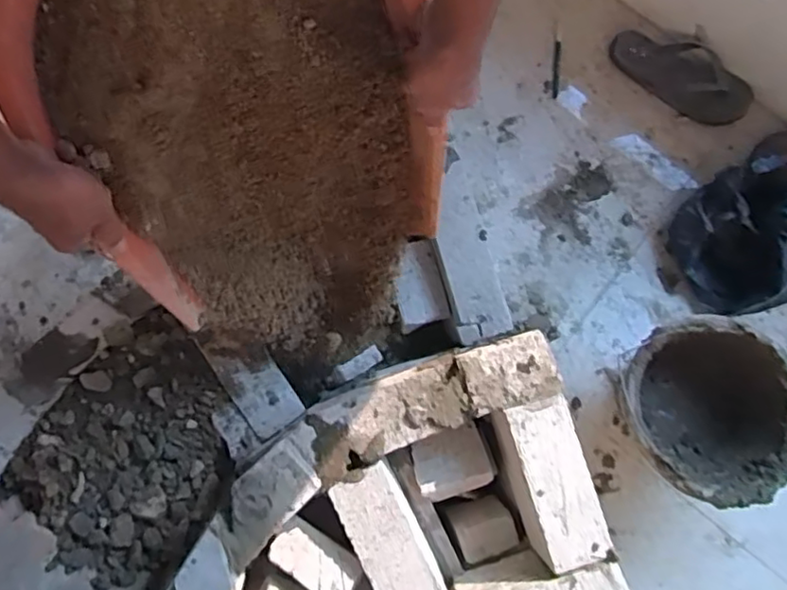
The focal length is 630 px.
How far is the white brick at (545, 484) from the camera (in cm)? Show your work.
Endpoints: (523, 405), (576, 570)
Actual size ≈ 21.1 cm
Size in the image = √((576 - 523)² + (570 - 405)²) = 173 px
Depth = focal length × actual size / size in the image = 630 × 21.1 / 173 = 76.8 cm
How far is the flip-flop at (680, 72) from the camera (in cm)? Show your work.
Endpoints: (622, 30), (744, 116)
Actual size ≈ 26.9 cm
Size in the image = √((744 - 622)² + (116 - 30)²) = 149 px
Depth = focal length × actual size / size in the image = 630 × 26.9 / 149 = 113.7 cm
